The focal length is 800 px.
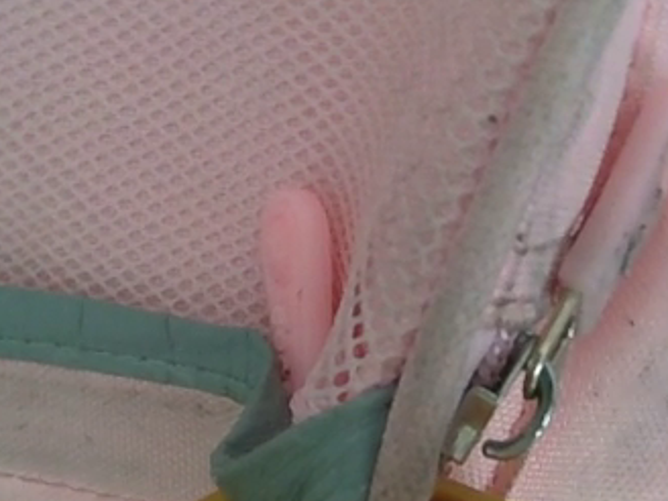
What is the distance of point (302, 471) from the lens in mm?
70

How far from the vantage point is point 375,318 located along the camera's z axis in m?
0.07

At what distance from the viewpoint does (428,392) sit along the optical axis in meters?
0.07

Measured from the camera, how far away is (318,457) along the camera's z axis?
2.74 inches

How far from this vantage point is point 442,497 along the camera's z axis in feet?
0.27

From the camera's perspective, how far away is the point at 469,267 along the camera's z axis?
0.07 meters

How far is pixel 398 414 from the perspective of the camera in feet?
0.23
